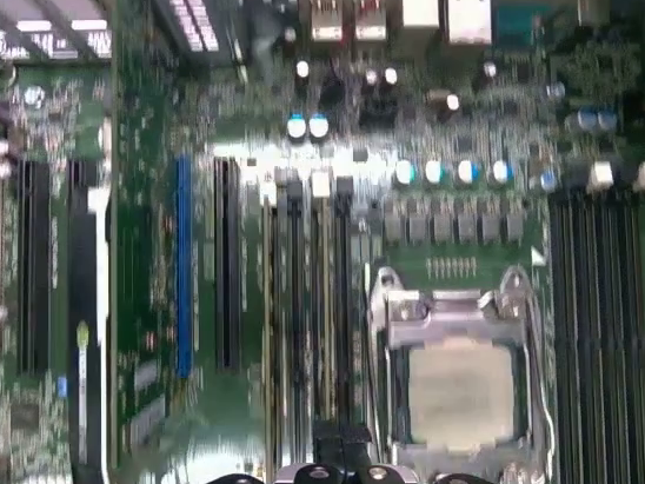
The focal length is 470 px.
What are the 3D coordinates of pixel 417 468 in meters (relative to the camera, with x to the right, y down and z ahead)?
(0.039, 0.093, 0.188)

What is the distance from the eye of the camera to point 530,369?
0.197 meters

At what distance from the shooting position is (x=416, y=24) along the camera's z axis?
0.182 m

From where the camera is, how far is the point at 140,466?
147 mm

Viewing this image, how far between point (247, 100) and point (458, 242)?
11.0 cm

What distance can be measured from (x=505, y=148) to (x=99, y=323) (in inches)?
6.89

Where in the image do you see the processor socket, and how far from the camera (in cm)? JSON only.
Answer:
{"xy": [460, 385], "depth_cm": 19.0}

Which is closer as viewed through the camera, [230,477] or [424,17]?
[230,477]

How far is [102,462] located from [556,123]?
0.710 feet

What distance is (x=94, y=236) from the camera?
12.8 cm

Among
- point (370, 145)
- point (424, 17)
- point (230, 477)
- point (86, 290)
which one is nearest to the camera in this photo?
point (230, 477)

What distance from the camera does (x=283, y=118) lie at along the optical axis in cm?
20.4

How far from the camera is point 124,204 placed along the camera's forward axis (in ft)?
0.435

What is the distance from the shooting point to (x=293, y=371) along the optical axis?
0.633ft

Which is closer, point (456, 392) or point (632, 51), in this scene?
point (456, 392)

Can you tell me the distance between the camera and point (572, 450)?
19.4cm

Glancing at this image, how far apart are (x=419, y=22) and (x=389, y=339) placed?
12.5cm

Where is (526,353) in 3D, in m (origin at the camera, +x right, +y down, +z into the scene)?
(0.085, 0.047, 0.194)
